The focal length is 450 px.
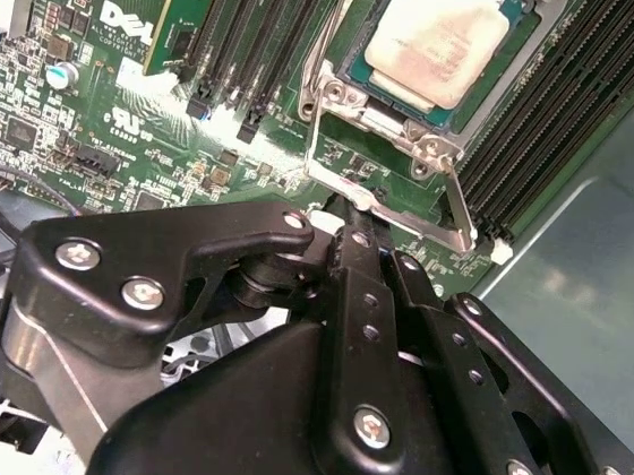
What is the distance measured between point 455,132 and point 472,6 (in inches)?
1.92

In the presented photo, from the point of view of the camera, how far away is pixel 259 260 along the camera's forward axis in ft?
0.35

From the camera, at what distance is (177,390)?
0.06 meters

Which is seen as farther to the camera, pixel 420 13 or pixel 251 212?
pixel 420 13

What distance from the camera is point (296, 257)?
0.11 m

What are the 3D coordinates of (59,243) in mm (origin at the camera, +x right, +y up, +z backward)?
(-40, -1, -71)

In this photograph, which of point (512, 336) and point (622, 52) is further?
point (622, 52)

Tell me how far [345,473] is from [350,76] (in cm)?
14.7

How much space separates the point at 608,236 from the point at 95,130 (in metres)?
0.21

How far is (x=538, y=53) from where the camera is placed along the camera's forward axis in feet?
0.56

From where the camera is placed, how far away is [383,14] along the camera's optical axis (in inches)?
6.27

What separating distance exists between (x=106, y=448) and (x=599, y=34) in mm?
204

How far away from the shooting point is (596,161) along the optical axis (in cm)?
19.2

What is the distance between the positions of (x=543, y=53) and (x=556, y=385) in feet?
0.43

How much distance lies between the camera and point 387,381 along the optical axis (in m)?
0.07

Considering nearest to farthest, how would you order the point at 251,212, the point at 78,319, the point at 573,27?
the point at 78,319 < the point at 251,212 < the point at 573,27

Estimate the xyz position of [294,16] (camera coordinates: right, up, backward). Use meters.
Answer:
(-0.008, 0.081, -0.164)

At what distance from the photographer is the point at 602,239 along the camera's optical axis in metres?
0.17

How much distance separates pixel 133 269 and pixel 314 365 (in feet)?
0.11

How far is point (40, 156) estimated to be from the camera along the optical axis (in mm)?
194

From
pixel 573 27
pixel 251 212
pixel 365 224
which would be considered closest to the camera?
pixel 251 212

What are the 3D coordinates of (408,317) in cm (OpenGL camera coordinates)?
(2.1, -1.9, -10.6)
